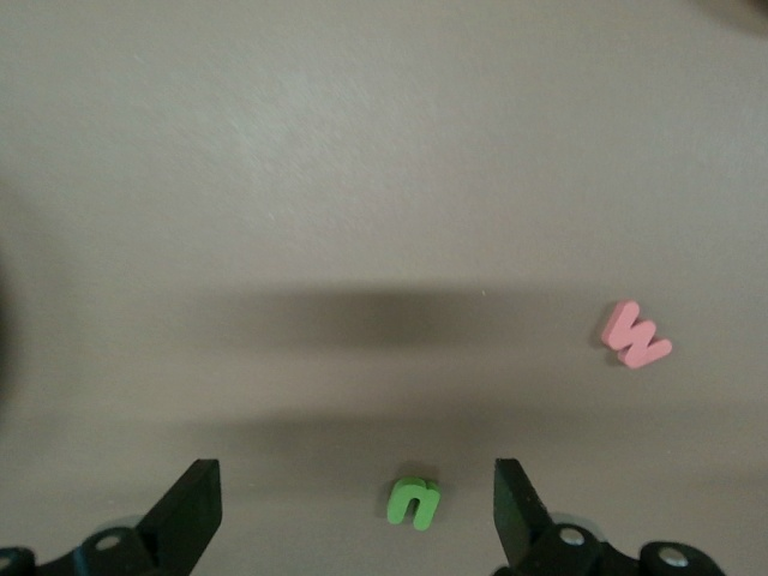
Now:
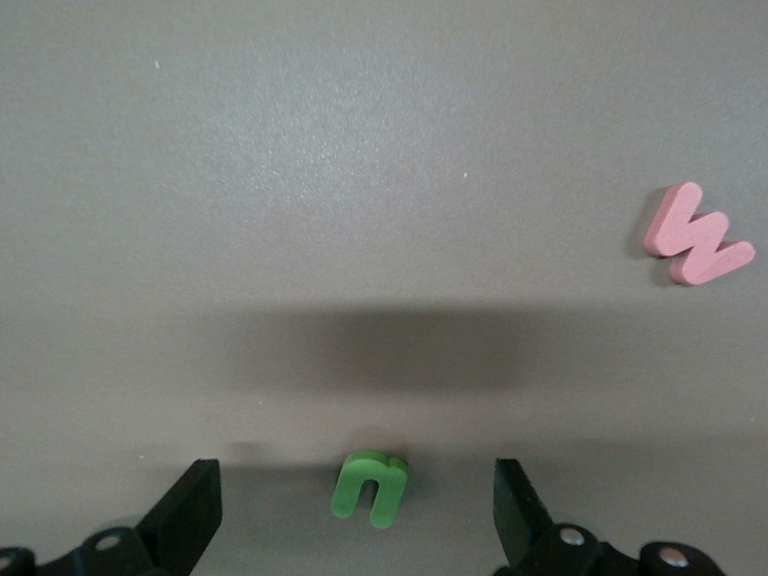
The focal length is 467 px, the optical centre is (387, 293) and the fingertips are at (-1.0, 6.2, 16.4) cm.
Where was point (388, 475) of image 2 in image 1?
[426, 495]
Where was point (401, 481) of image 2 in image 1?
[436, 498]
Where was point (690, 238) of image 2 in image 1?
[631, 338]
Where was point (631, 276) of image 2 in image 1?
[593, 359]
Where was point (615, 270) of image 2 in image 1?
[582, 355]
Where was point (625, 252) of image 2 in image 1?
[589, 343]
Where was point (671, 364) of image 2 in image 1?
[617, 417]
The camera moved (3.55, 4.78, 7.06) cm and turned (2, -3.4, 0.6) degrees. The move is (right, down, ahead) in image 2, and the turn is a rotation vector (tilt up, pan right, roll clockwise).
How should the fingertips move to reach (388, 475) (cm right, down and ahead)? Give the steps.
In image 1: (426, 495)
Lens distortion: small
Corrected for the turn = (426, 495) rotated by (-2, 3.4, -0.6) degrees = (457, 516)
Parallax in x = 457 - 388 = 69 px
Pixels from centre = 457 - 387 = 70 px
Depth = (focal length × move right - pixels from centre × move ahead) / parallax = (467 × 3.55 - 70 × 7.06) / 69 = (1657.85 - 494.2) / 69 = 1163.65 / 69 = 16.9 cm
Right of the camera = (x - centre x) × depth / focal length = (388 - 387) × 16.9 / 467 = 0.0 cm
Down from the camera = (y - centre y) × depth / focal length = (475 - 293) × 16.9 / 467 = 6.6 cm
From the fingertips = (right, down, depth) - fingertips = (0.0, 6.6, 16.9) - (-1.0, 6.2, 16.4) = (1.0, 0.4, 0.5) cm
Is that point where the fingertips would close? maybe
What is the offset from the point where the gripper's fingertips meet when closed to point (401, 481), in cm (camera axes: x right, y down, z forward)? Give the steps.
In image 1: (436, 498)
Lens distortion: small
Corrected for the turn = (436, 498) rotated by (-2, 3.4, -0.6) degrees = (468, 519)
Parallax in x = 468 - 401 = 67 px
Pixels from centre = 468 - 387 = 81 px
Depth = (focal length × move right - pixels from centre × move ahead) / parallax = (467 × 3.55 - 81 × 7.06) / 67 = (1657.85 - 571.86) / 67 = 1085.99 / 67 = 16.2 cm
Right of the camera = (x - centre x) × depth / focal length = (401 - 387) × 16.2 / 467 = 0.5 cm
Down from the camera = (y - centre y) × depth / focal length = (481 - 293) × 16.2 / 467 = 6.5 cm
From the fingertips = (right, down, depth) - fingertips = (0.5, 6.5, 16.2) - (-1.0, 6.2, 16.4) = (1.5, 0.3, -0.2) cm
Is that point where the fingertips would close? yes
